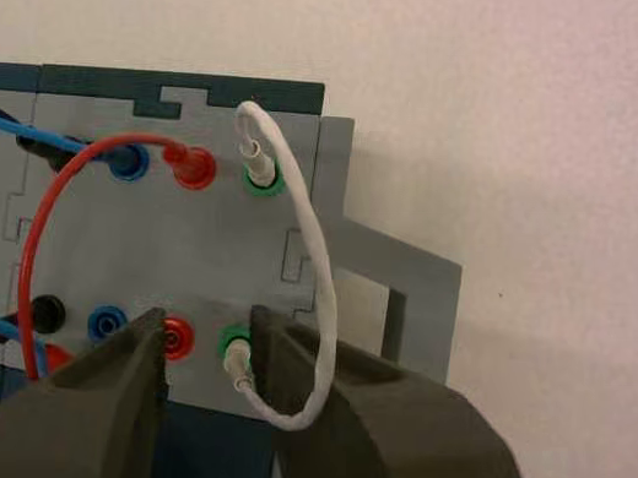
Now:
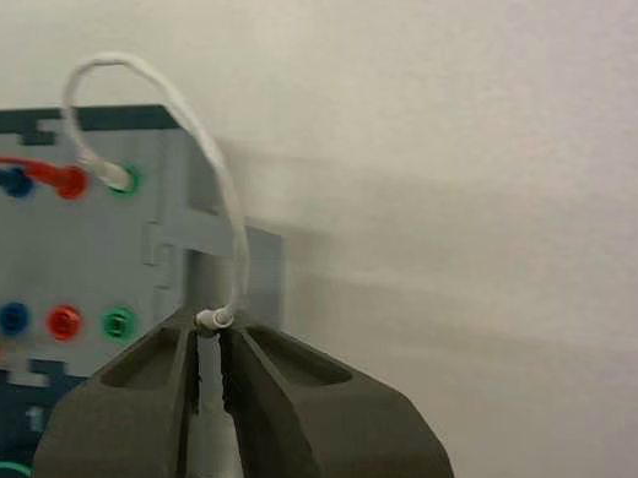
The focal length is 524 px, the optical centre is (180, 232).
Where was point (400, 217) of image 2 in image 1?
[547, 240]
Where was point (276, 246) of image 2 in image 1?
[455, 277]
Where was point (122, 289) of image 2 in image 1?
[249, 307]
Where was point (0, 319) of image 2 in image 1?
[91, 324]
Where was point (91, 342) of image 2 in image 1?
[203, 365]
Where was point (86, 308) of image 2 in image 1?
[201, 323]
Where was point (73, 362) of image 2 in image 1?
[176, 385]
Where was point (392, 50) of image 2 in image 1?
[563, 40]
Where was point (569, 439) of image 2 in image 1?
out of view
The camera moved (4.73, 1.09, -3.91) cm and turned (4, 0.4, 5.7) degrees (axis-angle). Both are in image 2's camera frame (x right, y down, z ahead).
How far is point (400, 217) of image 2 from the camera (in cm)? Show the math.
Match in image 1: (547, 240)
Lens distortion: small
With the camera's turn undone = (547, 240) rotated by (-4, -0.4, -5.7) degrees = (543, 240)
Shift in x = 543 - 400 = 143 px
Pixels from centre = 543 - 180 = 363 px
Depth = (focal length · move right - pixels from centre · move ahead) / shift = (524 · 4.73 - 363 · (-3.91)) / 143 = (2478.52 - (-1419.33)) / 143 = 3897.85 / 143 = 27.3 cm
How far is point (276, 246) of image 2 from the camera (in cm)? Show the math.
Match in image 1: (455, 277)
Lens distortion: small
With the camera's turn undone = (455, 277) rotated by (-4, -0.4, -5.7) degrees = (457, 286)
Shift in x = 457 - 276 = 181 px
Pixels from centre = 457 - 180 = 277 px
Depth = (focal length · move right - pixels from centre · move ahead) / shift = (524 · 4.73 - 277 · (-3.91)) / 181 = (2478.52 - (-1083.07)) / 181 = 3561.59 / 181 = 19.7 cm
